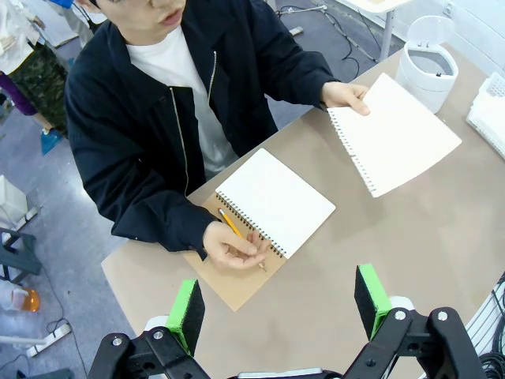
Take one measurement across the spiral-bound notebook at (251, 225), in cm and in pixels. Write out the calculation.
Actual span ≈ 20.8 cm
Opposite edges: (216, 190), (287, 261)
Apparent span = √((287 - 216)² + (261 - 190)²) = 100 px
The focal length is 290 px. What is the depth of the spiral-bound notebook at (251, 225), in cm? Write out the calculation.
Distance from the camera = focal length · actual span / apparent span = 290 · 20.8 / 100 = 60.3 cm
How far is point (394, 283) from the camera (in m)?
0.473
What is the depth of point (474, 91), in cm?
61.0
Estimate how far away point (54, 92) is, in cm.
134.8
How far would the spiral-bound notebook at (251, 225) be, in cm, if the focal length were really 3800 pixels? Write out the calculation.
Distance from the camera = focal length · actual span / apparent span = 3800 · 20.8 / 100 = 790.4 cm
